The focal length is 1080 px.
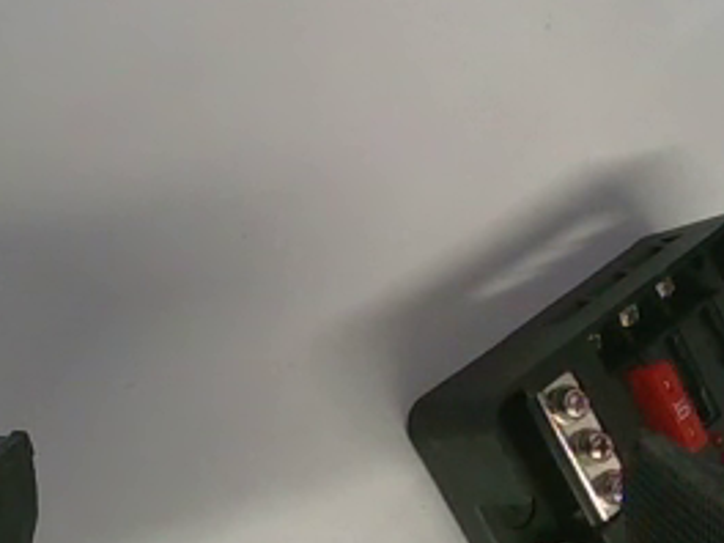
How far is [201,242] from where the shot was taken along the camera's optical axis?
20.9 centimetres

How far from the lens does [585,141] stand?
25.6 centimetres

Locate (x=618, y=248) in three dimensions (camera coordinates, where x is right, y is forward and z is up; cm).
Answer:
(6.0, 25.6, 0.5)

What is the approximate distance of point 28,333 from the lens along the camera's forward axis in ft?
0.63

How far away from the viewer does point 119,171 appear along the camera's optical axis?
20.4 centimetres

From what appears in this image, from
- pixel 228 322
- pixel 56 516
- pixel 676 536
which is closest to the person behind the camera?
pixel 676 536

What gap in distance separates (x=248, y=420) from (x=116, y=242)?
4.2 centimetres

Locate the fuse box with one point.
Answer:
(615,453)

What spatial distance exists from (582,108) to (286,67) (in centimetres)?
7.6

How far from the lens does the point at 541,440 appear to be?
8.16 inches

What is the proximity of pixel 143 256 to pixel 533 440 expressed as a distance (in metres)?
0.08

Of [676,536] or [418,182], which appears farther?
[418,182]

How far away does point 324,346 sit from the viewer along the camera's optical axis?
0.22 m

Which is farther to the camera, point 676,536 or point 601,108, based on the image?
point 601,108

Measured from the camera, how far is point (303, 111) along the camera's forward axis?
8.81 inches

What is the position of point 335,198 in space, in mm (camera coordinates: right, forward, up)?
(-6, 224, 15)

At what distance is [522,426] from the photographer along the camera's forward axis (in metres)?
0.21

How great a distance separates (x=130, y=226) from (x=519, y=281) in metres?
0.09
